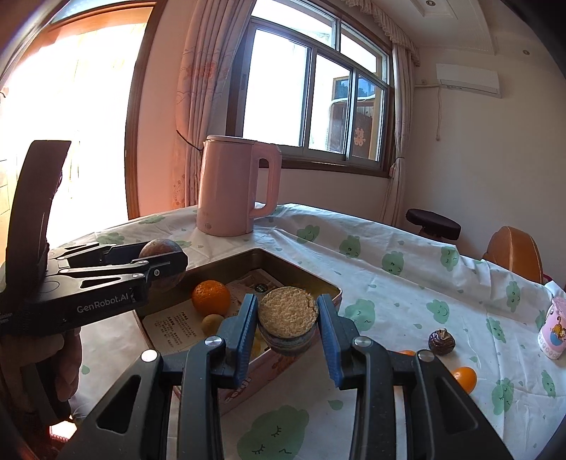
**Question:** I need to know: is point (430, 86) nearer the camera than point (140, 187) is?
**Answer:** No

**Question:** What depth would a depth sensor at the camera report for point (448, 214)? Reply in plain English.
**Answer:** Point (448, 214) lies at roughly 1.88 m from the camera.

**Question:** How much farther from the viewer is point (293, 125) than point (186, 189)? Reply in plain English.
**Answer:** The depth of point (293, 125) minus the depth of point (186, 189) comes out to 0.44 m.

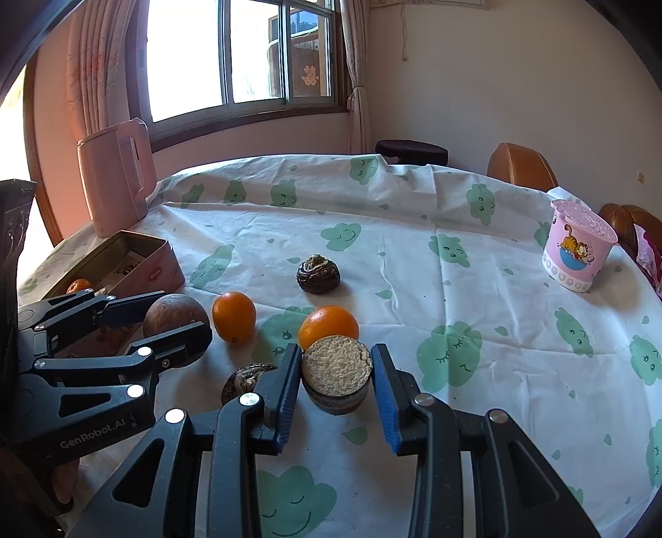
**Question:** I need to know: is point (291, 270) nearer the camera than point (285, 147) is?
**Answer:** Yes

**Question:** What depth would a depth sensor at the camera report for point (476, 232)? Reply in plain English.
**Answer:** Point (476, 232) lies at roughly 0.29 m from the camera.

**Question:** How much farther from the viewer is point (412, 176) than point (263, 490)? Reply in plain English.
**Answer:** The depth of point (412, 176) minus the depth of point (263, 490) comes out to 0.23 m.

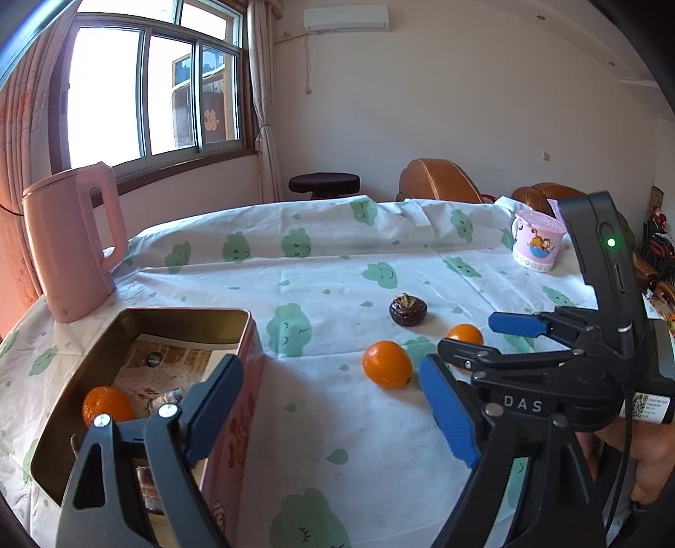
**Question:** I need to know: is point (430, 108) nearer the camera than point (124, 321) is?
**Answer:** No

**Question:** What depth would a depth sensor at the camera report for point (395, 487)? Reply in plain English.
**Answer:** Point (395, 487) lies at roughly 0.12 m from the camera.

